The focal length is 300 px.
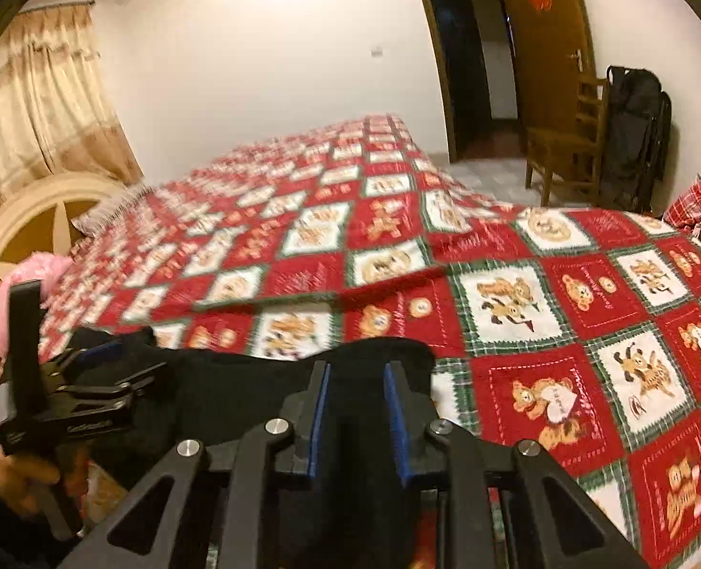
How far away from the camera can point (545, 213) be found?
11.62 inches

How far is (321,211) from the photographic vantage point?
46.8 centimetres

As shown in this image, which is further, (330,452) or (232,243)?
(232,243)

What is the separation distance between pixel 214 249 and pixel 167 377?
30.3 centimetres

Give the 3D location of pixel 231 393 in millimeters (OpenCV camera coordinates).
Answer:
(-86, 78, 190)

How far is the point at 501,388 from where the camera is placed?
160 mm

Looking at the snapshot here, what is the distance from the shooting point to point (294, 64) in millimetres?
1764

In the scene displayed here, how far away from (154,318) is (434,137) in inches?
94.53

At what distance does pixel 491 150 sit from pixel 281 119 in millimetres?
1975

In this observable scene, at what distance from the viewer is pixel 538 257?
0.798 ft

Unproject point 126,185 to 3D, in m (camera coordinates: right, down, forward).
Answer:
(-1.728, -0.777, 1.690)

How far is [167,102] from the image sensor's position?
1.79 meters

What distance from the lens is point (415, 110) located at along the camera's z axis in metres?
2.01

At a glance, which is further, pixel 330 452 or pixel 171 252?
pixel 171 252

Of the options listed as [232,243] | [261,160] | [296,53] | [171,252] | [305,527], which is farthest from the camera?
[296,53]

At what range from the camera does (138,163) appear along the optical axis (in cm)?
179.7

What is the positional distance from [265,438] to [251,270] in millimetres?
329

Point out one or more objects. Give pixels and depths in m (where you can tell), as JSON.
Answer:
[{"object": "pants", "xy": [237, 389], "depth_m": 0.191}, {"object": "wooden chair", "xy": [567, 146], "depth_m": 1.190}, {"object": "cream headboard", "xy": [21, 224]}]
